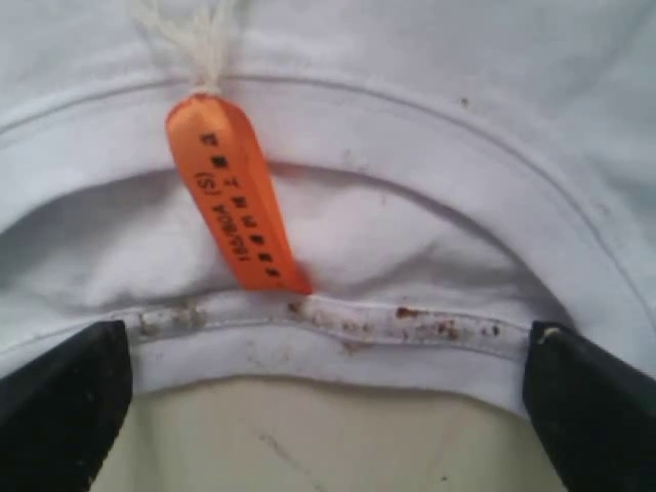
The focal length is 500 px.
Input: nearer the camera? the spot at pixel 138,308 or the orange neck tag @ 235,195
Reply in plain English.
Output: The orange neck tag @ 235,195, by the look of it.
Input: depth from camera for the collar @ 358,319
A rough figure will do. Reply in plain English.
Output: 127 mm, roughly.
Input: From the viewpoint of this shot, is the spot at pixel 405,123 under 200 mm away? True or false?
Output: True
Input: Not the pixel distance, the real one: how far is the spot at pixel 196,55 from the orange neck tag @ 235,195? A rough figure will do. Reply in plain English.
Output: About 33 mm, straight-line.
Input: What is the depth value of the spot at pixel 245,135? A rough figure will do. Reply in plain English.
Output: Depth: 106 mm.
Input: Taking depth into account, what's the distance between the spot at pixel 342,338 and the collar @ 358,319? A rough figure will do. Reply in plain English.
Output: My estimate is 8 mm.
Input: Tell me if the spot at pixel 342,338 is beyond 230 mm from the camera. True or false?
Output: False
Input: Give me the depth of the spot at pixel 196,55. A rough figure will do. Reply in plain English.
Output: Roughly 112 mm from the viewpoint.
